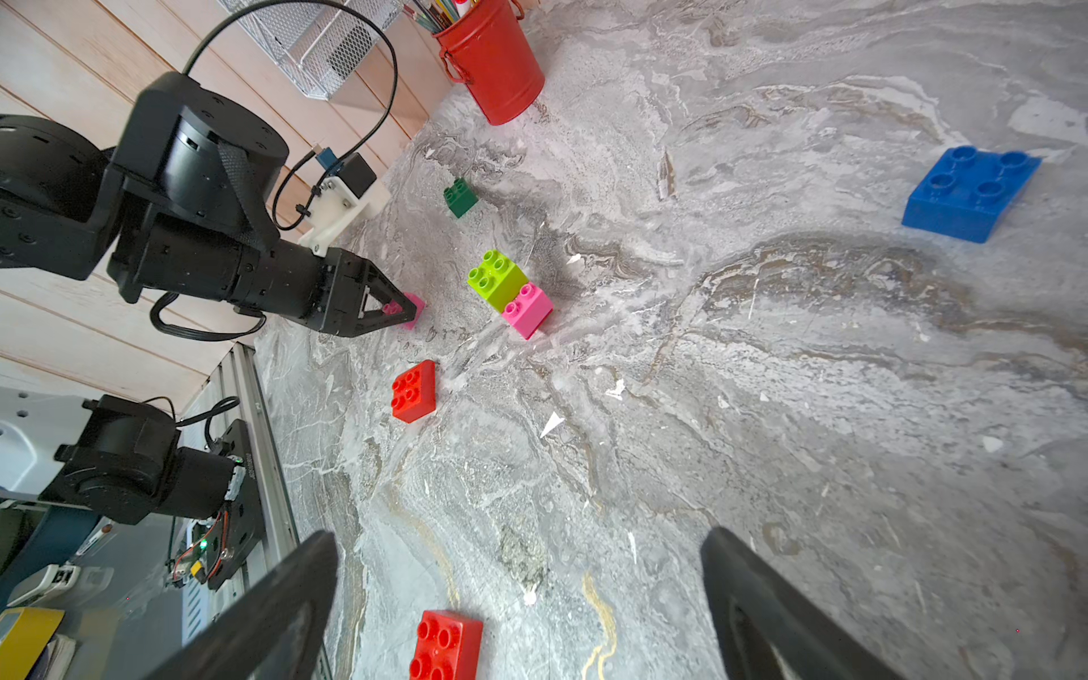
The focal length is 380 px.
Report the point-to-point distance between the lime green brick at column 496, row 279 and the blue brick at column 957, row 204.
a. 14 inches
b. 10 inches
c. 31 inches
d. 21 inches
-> b
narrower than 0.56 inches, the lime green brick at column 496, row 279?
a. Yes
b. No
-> b
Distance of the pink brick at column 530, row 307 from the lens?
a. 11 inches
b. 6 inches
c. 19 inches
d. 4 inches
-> a
